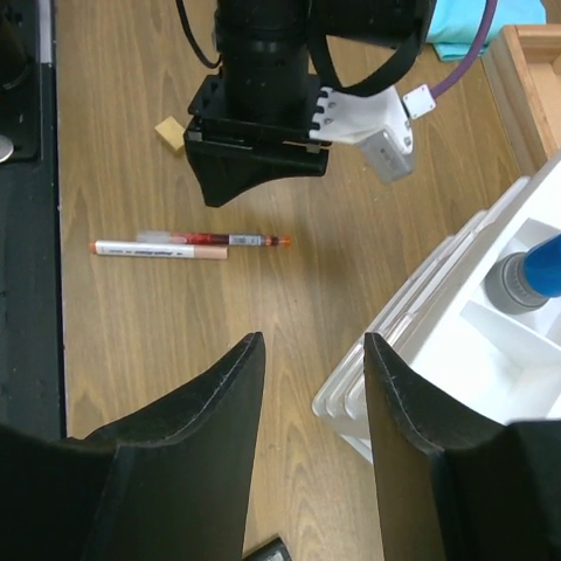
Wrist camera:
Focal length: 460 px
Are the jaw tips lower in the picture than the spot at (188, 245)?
yes
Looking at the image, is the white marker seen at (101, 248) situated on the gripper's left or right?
left
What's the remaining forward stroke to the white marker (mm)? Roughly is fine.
211
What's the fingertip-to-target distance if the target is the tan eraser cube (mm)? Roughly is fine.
380
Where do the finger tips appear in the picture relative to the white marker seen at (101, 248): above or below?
below
